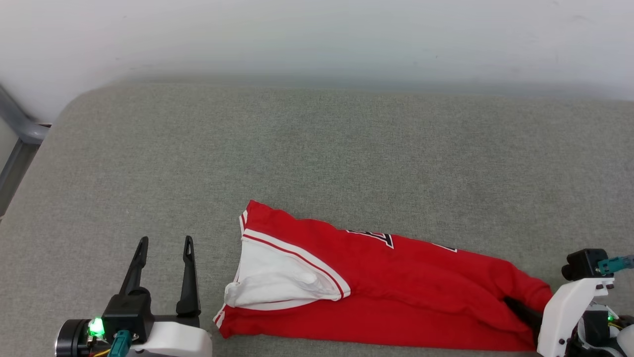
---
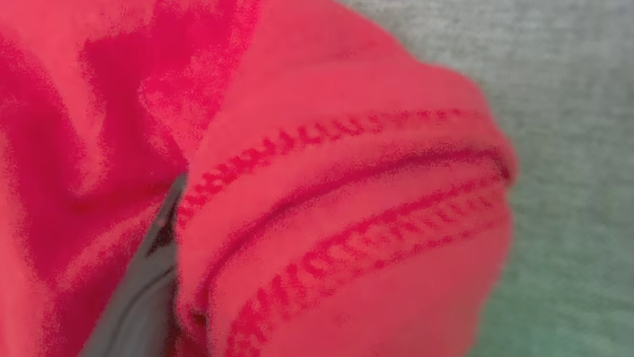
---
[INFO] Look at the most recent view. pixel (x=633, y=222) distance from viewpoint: 4 inches
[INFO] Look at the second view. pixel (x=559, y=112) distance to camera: 4 inches
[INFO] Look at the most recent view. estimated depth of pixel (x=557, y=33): 4 inches
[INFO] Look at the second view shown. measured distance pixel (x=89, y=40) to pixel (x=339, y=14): 2 inches
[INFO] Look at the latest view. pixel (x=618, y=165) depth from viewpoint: 4 inches
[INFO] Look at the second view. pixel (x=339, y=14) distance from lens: 4 inches
